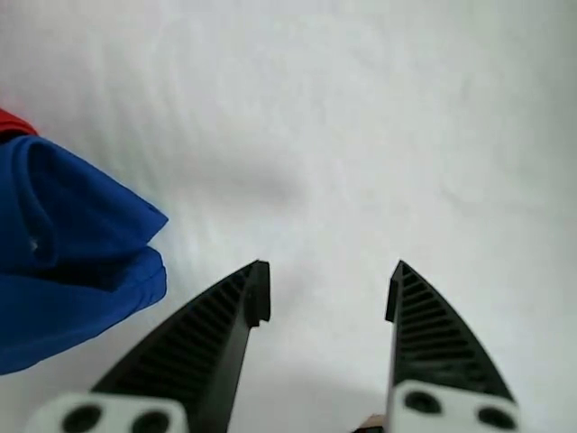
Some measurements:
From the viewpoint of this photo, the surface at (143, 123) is 149 mm away.
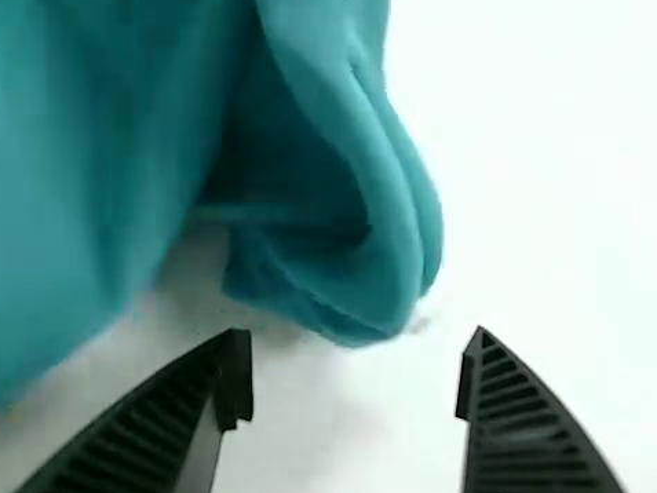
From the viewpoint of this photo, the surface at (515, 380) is 110 mm away.
